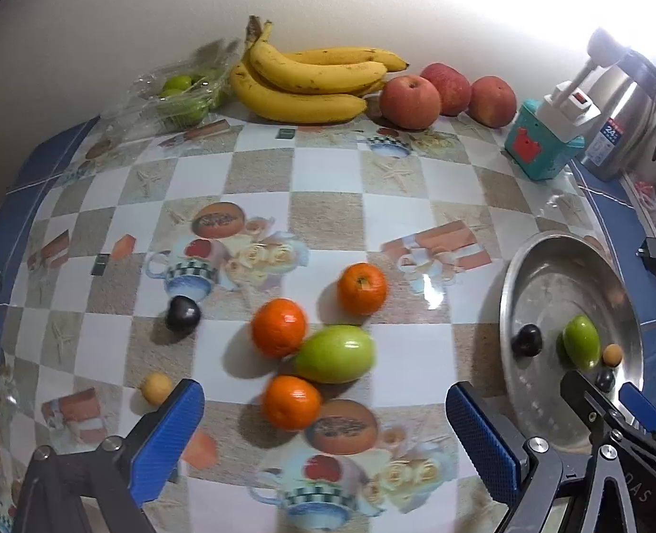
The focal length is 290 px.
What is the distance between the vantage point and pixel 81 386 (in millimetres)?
175

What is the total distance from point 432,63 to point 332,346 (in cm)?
41.1

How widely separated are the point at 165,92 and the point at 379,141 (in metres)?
0.319

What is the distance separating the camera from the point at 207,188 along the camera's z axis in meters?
0.268

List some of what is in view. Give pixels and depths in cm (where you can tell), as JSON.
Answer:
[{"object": "teal box", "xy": [541, 147], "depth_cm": 26.2}, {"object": "steel kettle", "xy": [626, 118]}, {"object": "small yellow fruit", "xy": [156, 387], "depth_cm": 16.5}, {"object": "dark plum", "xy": [182, 313], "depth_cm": 19.2}, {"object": "green mango", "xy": [335, 354], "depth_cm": 16.9}]

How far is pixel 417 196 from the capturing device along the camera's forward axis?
0.884 ft

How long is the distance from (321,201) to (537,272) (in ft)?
0.727

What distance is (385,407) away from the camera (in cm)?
18.5

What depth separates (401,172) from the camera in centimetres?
28.3

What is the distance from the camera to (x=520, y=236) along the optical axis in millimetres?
256

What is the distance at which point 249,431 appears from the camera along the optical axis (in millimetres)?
174

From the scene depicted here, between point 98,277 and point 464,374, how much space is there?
343 mm

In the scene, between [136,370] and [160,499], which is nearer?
[160,499]

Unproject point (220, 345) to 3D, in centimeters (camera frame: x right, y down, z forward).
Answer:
(-8.0, 5.8, 20.2)

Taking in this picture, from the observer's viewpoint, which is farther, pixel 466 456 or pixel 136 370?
pixel 136 370

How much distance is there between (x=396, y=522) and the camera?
0.143 m

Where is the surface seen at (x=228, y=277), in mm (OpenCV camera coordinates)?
(-80, 8, 227)
